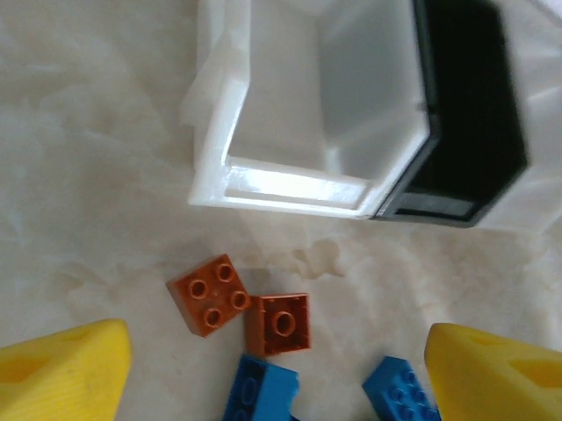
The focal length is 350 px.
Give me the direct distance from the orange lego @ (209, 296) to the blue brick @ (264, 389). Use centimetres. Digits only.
5.3

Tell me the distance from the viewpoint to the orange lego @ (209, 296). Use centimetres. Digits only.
17.5

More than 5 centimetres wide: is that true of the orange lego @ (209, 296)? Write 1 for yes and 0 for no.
0

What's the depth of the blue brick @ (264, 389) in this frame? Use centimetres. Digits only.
16.8

